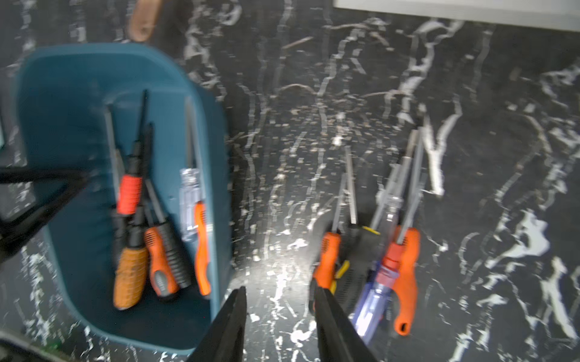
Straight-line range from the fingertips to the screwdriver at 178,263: 18.0 cm.
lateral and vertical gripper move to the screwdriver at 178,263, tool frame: Left by 11.8 cm, down by 8.9 cm.
